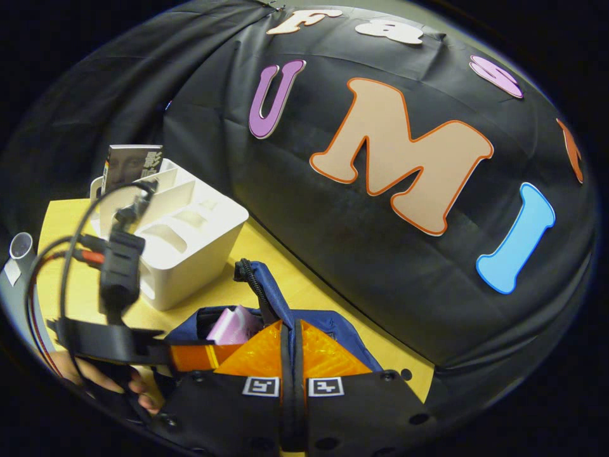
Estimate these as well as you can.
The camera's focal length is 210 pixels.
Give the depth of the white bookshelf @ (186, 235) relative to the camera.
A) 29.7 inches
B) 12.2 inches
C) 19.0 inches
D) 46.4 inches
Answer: B
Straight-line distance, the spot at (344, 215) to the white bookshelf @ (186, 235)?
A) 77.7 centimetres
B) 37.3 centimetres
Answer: B
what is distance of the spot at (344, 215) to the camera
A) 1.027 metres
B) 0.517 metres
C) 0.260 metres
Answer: B
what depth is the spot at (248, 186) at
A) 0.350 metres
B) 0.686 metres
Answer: B
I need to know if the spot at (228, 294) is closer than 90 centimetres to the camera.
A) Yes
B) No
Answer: A
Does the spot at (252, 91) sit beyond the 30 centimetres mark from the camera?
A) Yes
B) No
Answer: A
